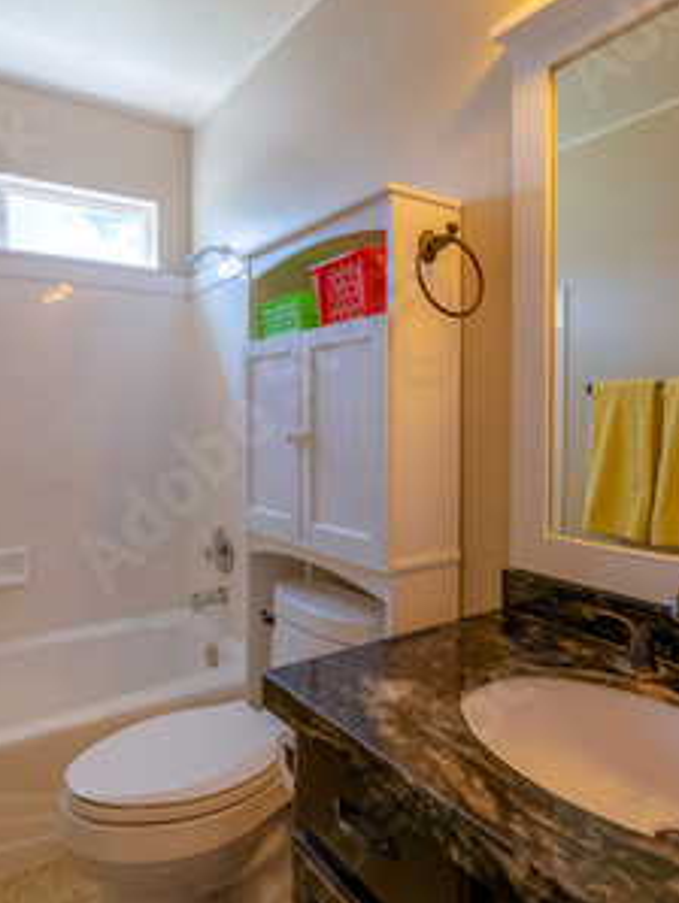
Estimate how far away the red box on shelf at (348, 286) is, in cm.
131.9
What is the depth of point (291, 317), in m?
1.576
